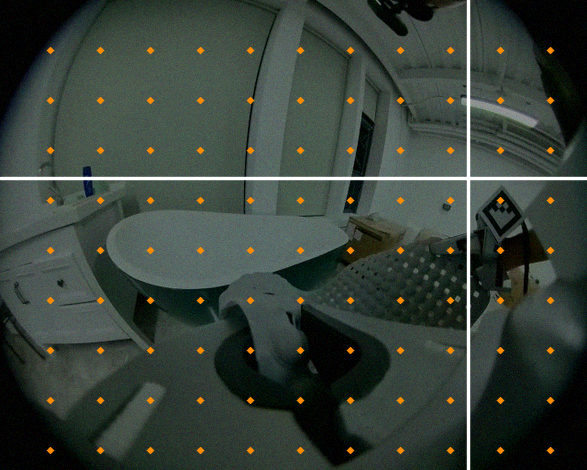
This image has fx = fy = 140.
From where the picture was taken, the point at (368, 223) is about 1.219 meters away.
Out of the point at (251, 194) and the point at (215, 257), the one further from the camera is the point at (251, 194).
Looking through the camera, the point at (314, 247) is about 1.080 meters away.
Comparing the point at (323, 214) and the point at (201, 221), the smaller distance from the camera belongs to the point at (201, 221).
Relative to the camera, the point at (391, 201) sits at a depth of 2.196 meters.
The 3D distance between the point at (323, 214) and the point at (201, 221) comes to 1.281 meters.
